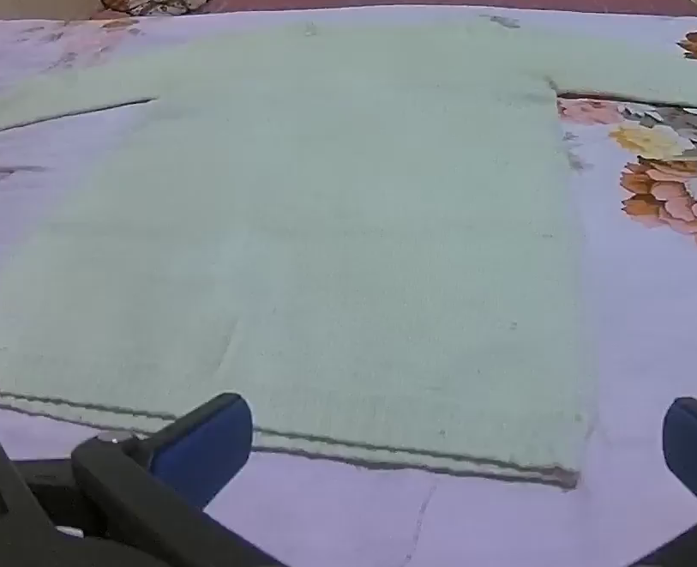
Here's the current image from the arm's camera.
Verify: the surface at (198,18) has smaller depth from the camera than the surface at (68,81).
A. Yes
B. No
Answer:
B
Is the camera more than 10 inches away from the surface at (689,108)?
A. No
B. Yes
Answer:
B
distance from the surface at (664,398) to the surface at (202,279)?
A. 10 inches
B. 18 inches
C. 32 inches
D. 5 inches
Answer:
A
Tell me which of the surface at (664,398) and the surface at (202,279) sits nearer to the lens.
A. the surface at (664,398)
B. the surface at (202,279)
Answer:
A
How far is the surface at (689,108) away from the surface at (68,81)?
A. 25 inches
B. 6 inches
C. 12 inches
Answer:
A
